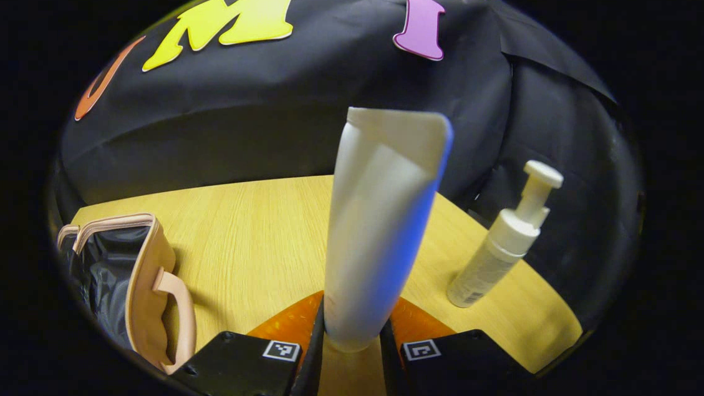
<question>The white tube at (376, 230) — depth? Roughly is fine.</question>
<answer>0.06 meters.</answer>
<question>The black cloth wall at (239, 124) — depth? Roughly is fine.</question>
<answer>0.30 meters.</answer>
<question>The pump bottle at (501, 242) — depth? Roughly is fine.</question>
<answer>0.12 meters.</answer>
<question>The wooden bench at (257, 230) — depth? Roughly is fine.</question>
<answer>0.25 meters.</answer>
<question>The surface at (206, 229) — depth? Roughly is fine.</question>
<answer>0.23 meters.</answer>
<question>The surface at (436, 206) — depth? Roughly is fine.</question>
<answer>0.36 meters.</answer>
